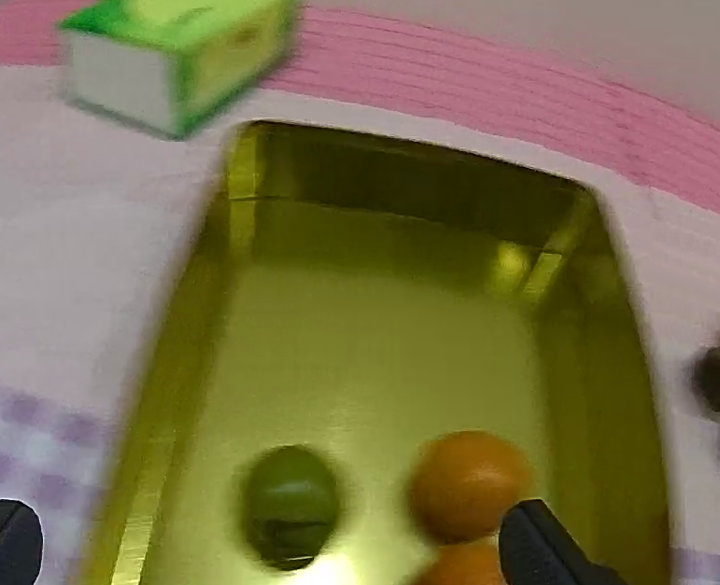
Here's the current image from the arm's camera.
What's the length of the vector from the green fruit near (289, 503) to the point at (268, 387)?
It comes to 0.066 m.
How far would I have to move to get from the green tissue pack near (182, 46) to the gold-lined toffee tin near (182, 382) in a straight line?
0.179 m or so.
What depth does the camera see the green fruit near (289, 503) at?
About 0.162 m.
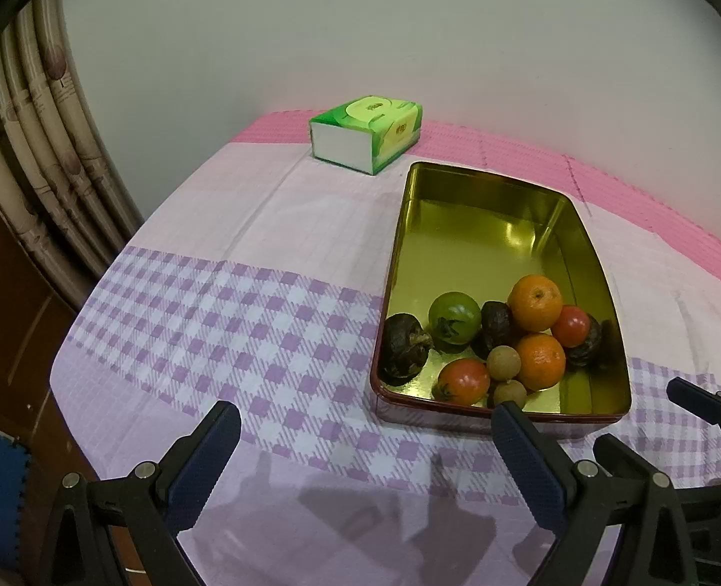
What's the length of the vector from the point at (385, 88) to the green tissue pack near (368, 131)?
It comes to 0.223 m.
How far would I have to move to get from the point at (183, 184) to the point at (199, 346) in a straight line?
0.285 m or so.
What depth does the camera see the green tissue pack near (368, 131) at?
About 0.316 m.
